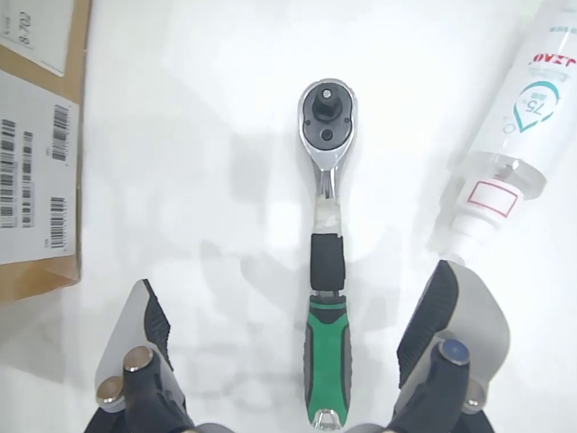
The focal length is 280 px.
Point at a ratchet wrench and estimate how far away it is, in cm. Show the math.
Location: (326, 259)
Edge pixels: (327, 79), (327, 430)
Size in the image = 430 − 79 = 351 px
True size ≈ 18.7 cm
Depth = focal length × true size ÷ size in the image = 280 × 18.7 ÷ 351 = 14.9 cm
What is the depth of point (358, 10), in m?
0.156
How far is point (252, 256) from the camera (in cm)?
18.4
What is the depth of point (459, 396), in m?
0.063
